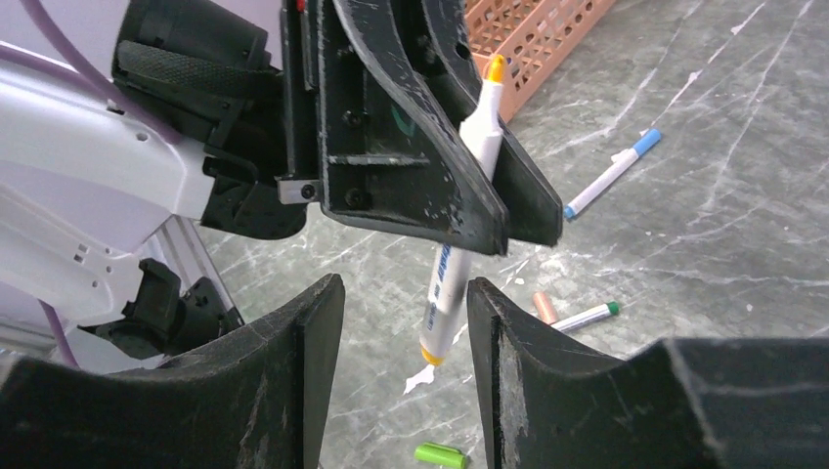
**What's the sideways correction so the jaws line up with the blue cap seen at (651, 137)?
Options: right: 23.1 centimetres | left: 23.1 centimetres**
right: 23.1 centimetres

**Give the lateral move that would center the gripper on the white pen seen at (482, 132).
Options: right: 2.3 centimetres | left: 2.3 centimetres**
right: 2.3 centimetres

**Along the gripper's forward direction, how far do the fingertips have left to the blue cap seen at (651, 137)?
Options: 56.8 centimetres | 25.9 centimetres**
25.9 centimetres

